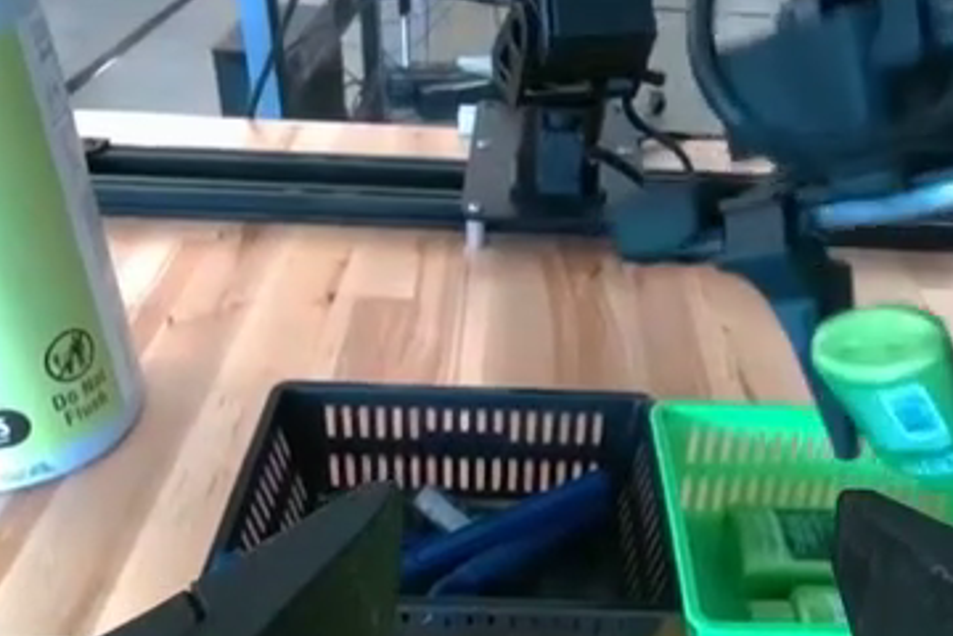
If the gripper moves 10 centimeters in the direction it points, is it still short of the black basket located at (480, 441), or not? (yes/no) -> yes
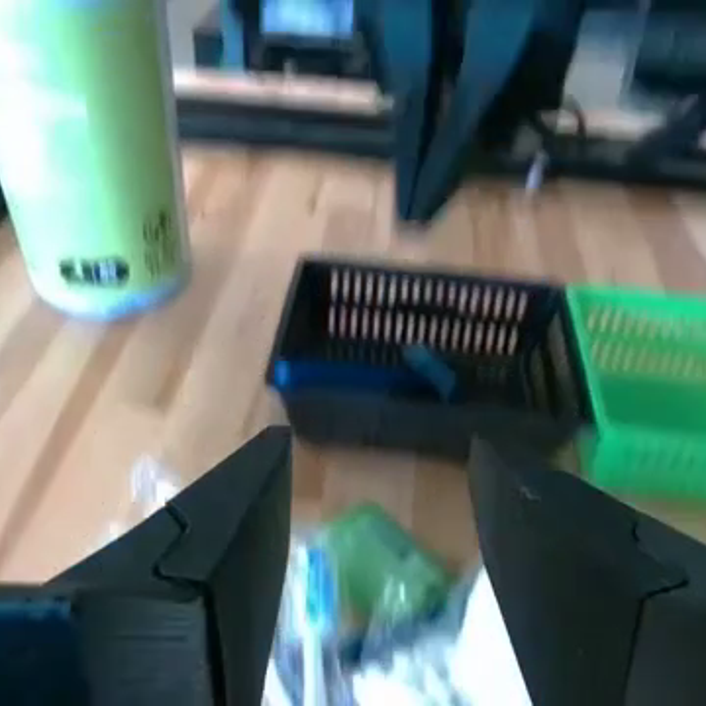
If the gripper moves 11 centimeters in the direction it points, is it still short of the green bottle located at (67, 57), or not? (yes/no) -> yes
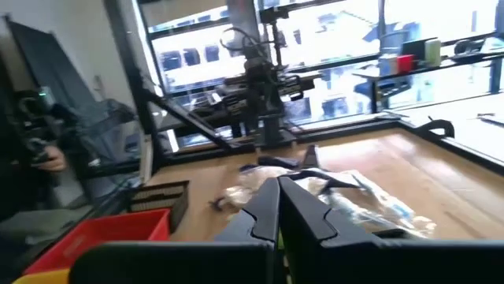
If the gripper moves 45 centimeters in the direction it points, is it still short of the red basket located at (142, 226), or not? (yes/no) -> no
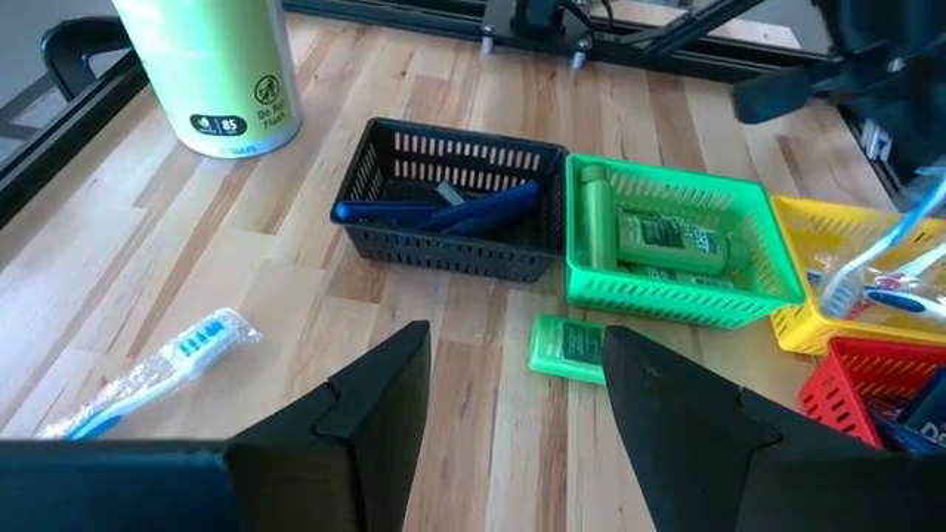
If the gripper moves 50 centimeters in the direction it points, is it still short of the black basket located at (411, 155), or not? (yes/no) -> no
